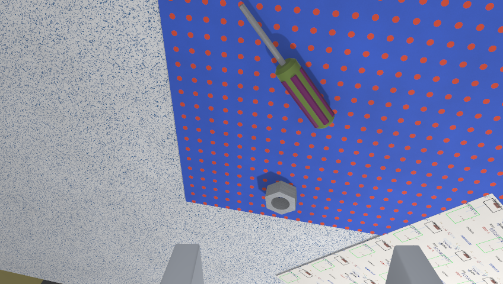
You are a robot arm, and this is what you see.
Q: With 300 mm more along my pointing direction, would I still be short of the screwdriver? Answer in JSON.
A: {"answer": false}
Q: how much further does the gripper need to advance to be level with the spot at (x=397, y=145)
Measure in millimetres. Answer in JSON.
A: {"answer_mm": 209}
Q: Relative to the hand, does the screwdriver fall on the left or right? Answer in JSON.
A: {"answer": "right"}
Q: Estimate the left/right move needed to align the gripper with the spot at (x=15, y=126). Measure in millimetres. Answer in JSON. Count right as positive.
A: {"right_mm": -299}
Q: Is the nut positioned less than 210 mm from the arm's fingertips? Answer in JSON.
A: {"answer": false}
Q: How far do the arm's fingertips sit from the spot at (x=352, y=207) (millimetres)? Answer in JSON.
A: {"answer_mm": 295}
